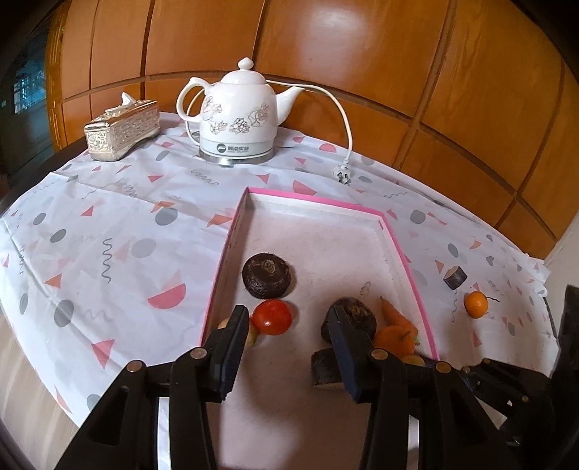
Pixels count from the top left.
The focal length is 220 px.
**Question:** Do you know how wide the tomato is (cm)? Reply in plain English.
**Answer:** I'd say 2.8 centimeters.

**Question:** Which is further into the scene, the dark oval fruit located at column 266, row 276 or the orange located at column 394, row 338? Reply in plain English.
**Answer:** My answer is the dark oval fruit.

**Question:** Next, the distance between the tray located at column 340, row 248 and the orange located at column 394, row 338. (in cm) Reply in plain English.
**Answer:** ~13.1 centimeters

